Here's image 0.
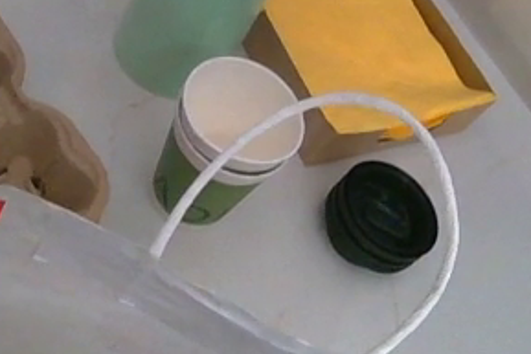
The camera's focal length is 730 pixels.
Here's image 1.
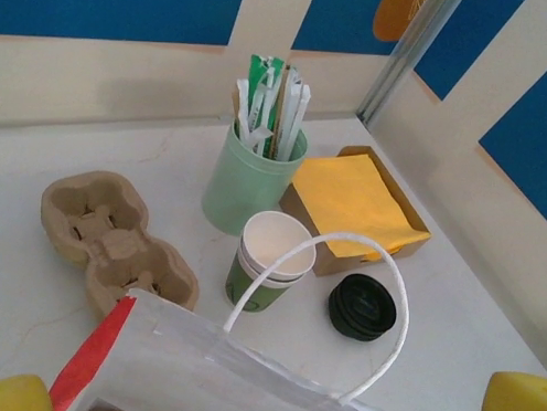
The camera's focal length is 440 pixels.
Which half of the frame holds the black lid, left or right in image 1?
Right.

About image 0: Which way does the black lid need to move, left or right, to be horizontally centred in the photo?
Left.

